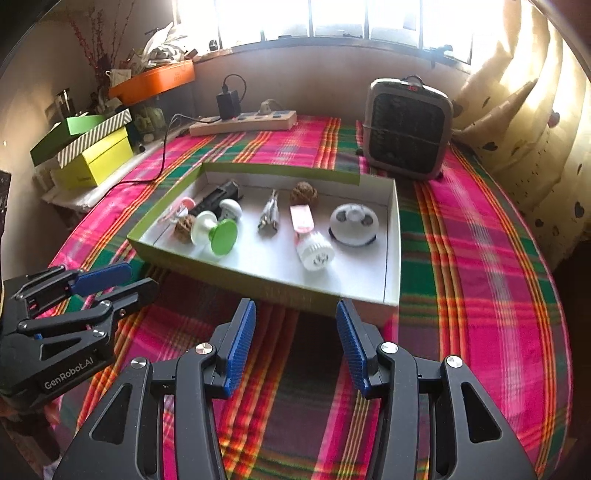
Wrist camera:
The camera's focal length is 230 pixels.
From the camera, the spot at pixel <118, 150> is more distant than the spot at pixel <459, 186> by 0.13 m.
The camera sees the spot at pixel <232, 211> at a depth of 0.22 m.
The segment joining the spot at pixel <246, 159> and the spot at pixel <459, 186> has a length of 0.34 m.
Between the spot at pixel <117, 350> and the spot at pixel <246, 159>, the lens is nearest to the spot at pixel <117, 350>.
